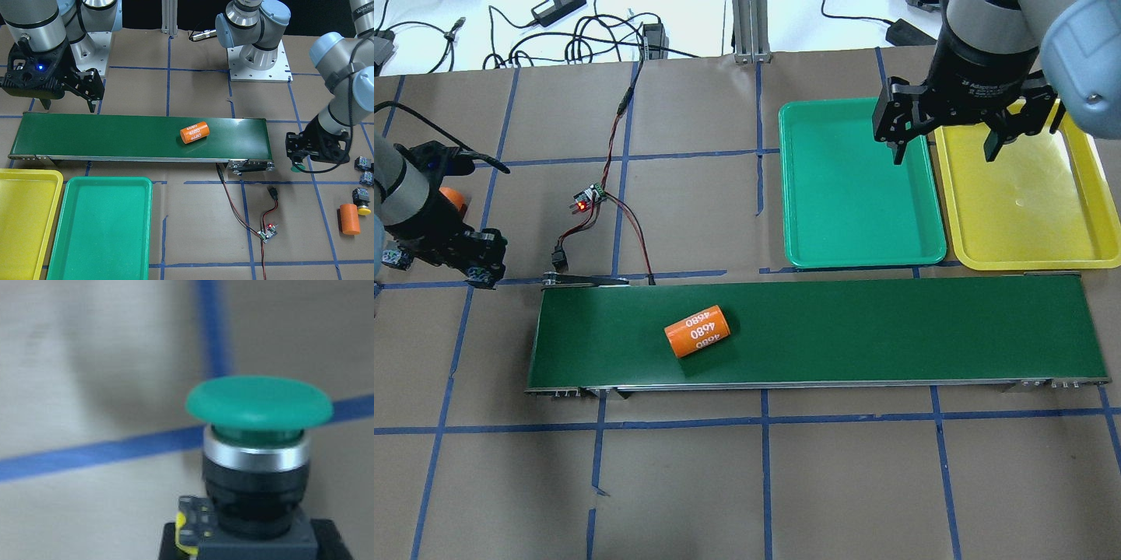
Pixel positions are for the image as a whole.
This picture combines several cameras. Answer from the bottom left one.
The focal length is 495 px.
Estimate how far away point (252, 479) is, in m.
0.124
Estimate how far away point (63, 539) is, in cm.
23.5
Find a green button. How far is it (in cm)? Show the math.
Location: (257, 406)
Edges: (189, 411), (332, 411)
Apparent size = 332 − 189 = 143 px
Real size ≈ 3.7 cm
Distance from the camera = focal length × real size / apparent size = 495 × 3.7 / 143 = 12.8 cm
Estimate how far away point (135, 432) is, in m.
0.229
